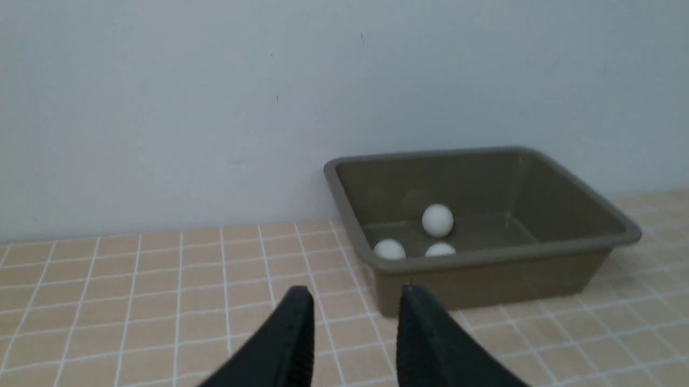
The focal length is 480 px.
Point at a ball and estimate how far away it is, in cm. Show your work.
Position in the image: (436, 219)
Endpoints: (437, 203), (437, 237)
Size in pixels = 237 − 203 = 34 px
Physical size ≈ 4.4 cm
Depth = focal length × physical size ÷ size in pixels = 480 × 4.4 ÷ 34 = 62.1 cm
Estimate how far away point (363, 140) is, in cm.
63.2
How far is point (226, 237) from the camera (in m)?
0.620
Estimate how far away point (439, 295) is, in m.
0.493
